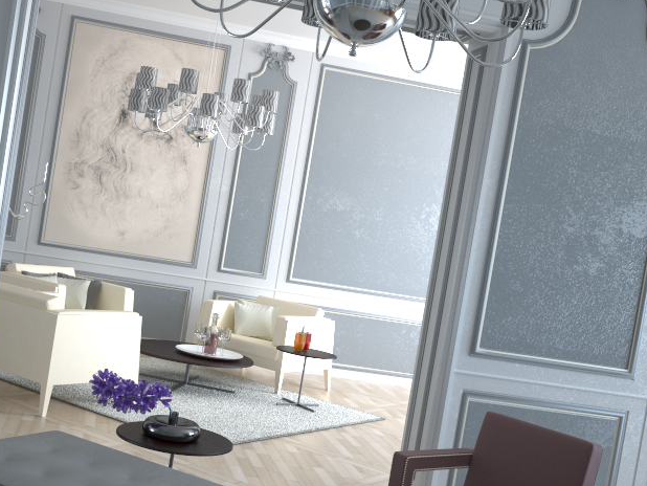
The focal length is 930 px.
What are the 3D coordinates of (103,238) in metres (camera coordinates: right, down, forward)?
(-1.78, -0.04, 7.41)

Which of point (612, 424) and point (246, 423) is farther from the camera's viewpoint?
point (246, 423)

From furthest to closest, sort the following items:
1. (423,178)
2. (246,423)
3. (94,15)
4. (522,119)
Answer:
(423,178) → (94,15) → (246,423) → (522,119)

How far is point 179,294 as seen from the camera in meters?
7.57

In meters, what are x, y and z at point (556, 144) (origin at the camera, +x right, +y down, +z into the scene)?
(1.05, -0.45, 4.32)

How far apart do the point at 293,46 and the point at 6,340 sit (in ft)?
12.4

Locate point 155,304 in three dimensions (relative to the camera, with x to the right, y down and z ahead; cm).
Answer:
(-138, 50, 753)

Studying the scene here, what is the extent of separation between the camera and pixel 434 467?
3.34 m

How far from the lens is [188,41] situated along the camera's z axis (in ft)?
24.6

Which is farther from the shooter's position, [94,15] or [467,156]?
[94,15]

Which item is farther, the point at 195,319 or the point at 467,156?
the point at 195,319

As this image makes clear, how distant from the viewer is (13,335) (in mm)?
4956

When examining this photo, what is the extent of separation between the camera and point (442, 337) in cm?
426

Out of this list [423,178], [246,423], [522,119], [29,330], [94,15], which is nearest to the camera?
[522,119]

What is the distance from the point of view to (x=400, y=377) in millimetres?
8038

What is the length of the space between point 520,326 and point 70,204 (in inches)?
168

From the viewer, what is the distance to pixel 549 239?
4.33 meters

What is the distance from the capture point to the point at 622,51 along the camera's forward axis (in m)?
4.37

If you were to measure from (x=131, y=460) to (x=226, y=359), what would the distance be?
10.7ft

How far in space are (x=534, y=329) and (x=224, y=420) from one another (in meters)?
1.98

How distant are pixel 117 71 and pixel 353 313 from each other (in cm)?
279

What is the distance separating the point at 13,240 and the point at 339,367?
9.50 feet

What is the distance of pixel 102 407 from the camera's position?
5.17m
